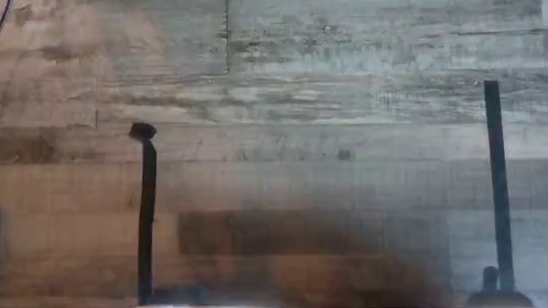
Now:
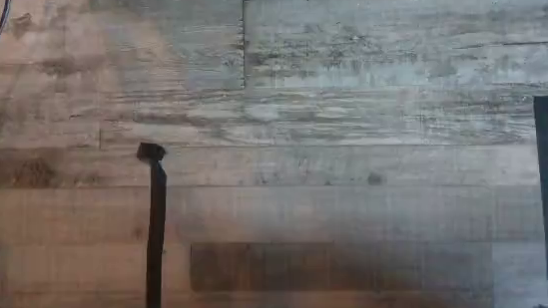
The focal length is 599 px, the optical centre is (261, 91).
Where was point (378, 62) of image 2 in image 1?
[348, 50]
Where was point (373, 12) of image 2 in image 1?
[344, 5]
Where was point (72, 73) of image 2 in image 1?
[70, 59]
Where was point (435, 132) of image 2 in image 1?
[398, 112]
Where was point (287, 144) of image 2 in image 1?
[266, 123]
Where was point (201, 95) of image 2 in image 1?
[188, 79]
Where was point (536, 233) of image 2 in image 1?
[486, 202]
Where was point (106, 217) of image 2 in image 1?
[101, 190]
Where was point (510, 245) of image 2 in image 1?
[463, 212]
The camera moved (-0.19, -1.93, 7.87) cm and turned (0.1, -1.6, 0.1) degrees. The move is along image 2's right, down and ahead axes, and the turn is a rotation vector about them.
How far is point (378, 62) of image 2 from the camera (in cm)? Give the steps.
Match in image 1: (348, 50)
Lens distortion: small
Without the rotation = (348, 50) rotated by (-0.1, 1.6, -0.1) degrees = (365, 51)
Shift in x = 365 - 378 = -13 px
Pixels from centre = 365 - 261 = 104 px
Depth = (focal length × move right - pixels from centre × move ahead) / shift = (599 × (-0.19) - 104 × 7.87) / (-13) = (-113.81 - 818.48) / (-13) = -932.29 / (-13) = 71.7 cm
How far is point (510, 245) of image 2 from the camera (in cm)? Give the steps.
Match in image 1: (463, 212)
Lens distortion: small
Without the rotation = (463, 212) rotated by (-0.1, 1.6, -0.1) degrees = (482, 214)
Shift in y = 214 - 245 = -31 px
Pixels from centre = 214 - 91 = 123 px
Depth = (focal length × move down - pixels from centre × move ahead) / shift = (599 × (-1.93) - 123 × 7.87) / (-31) = (-1156.07 - 968.01) / (-31) = -2124.08 / (-31) = 68.5 cm
